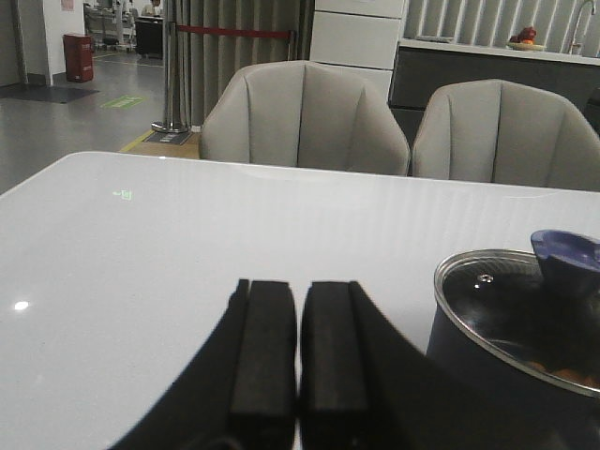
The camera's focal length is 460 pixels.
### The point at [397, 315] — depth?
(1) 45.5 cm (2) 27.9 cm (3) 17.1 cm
(1)

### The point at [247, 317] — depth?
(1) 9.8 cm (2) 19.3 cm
(1)

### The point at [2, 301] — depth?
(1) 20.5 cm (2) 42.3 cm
(2)

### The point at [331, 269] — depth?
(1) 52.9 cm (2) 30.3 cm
(1)

